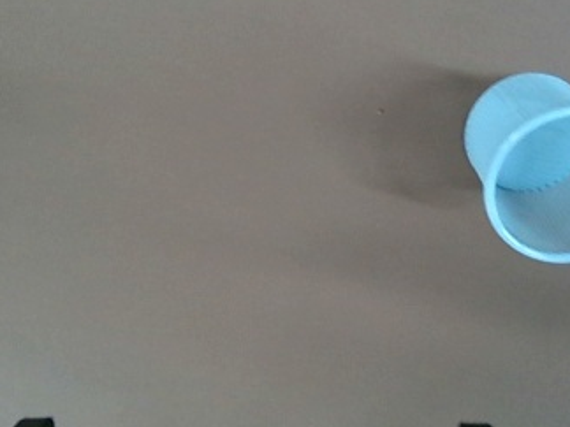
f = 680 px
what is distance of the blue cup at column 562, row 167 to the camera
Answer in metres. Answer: 0.447 m.
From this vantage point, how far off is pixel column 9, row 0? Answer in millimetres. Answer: 435 mm.
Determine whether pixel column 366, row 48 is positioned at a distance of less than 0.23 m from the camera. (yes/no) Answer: No.
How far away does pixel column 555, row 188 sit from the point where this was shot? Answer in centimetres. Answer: 44.6 cm.
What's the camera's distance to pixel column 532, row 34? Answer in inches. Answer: 16.5 in.
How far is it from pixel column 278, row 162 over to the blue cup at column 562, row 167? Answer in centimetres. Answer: 19.0 cm.
